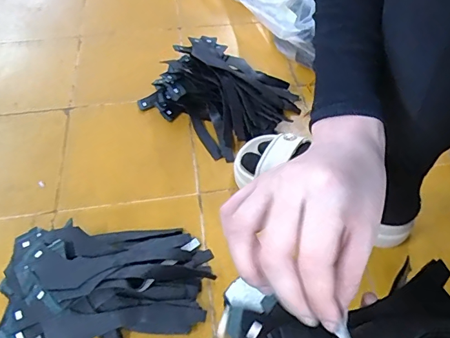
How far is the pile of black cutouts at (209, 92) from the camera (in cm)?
68.5
